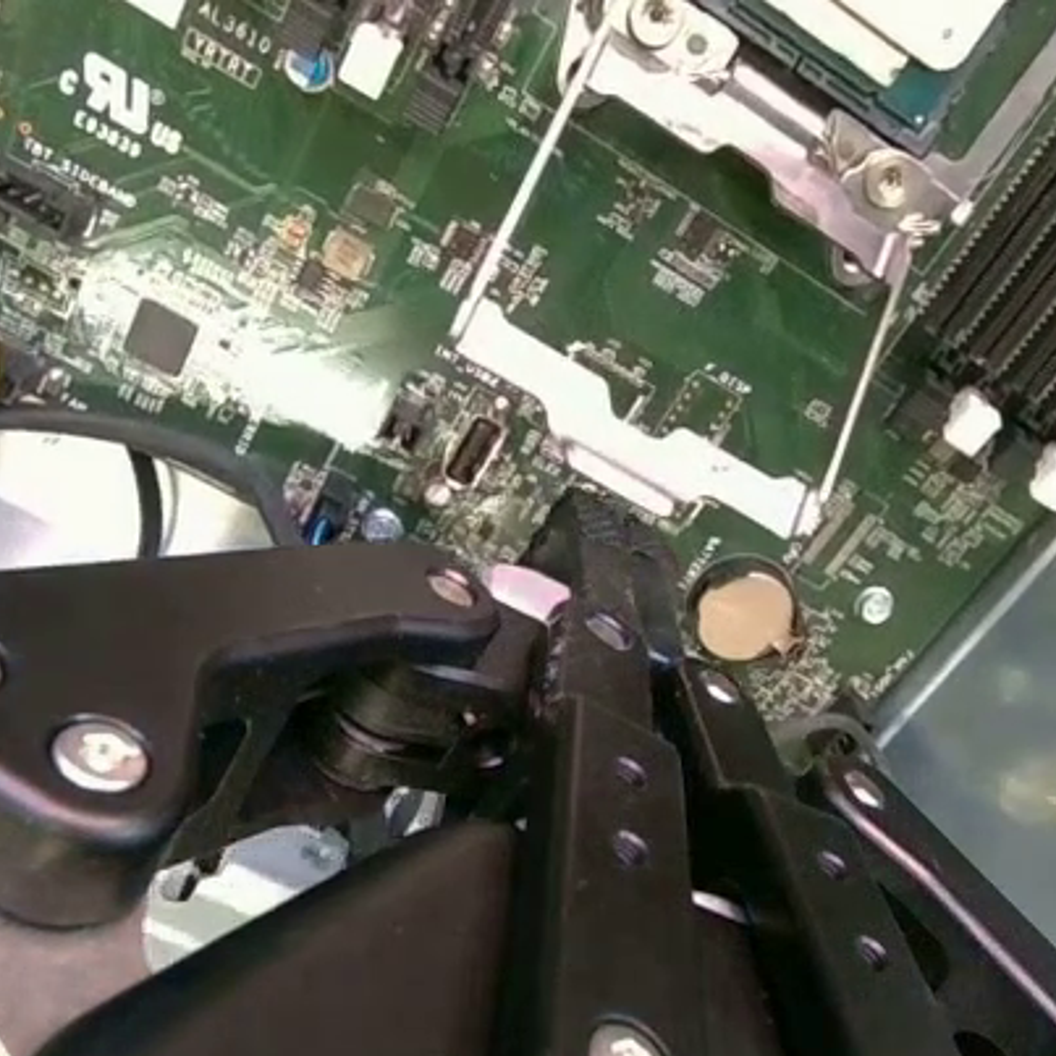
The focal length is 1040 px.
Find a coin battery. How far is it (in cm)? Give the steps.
Location: (745, 617)
Endpoints: (693, 613), (795, 613)
Size in the image = 795 − 693 = 102 px
True size ≈ 2.1 cm
Distance from the camera = focal length × true size / size in the image = 1040 × 2.1 / 102 = 21.4 cm
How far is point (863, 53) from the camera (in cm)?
16.0
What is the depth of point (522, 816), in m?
0.093
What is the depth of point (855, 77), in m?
0.163
